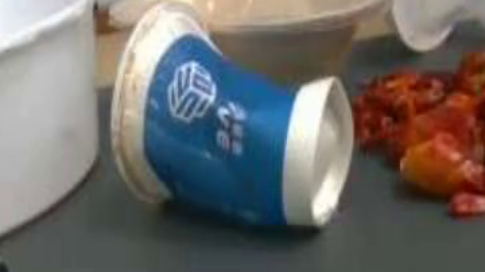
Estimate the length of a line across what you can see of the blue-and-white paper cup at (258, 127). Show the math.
True size ≈ 13.1 cm
Opposite edges: (114, 92), (353, 150)
Size in the image = √((353 - 114)² + (150 - 92)²) = 246 px
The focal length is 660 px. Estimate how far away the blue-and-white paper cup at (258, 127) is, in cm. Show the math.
Distance from the camera = focal length · true size / size in the image = 660 · 13.1 / 246 = 35.1 cm
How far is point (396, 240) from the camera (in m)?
0.324
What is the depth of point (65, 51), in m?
0.399
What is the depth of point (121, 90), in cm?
35.3
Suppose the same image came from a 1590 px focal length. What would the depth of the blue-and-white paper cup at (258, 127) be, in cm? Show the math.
Distance from the camera = focal length · true size / size in the image = 1590 · 13.1 / 246 = 84.7 cm
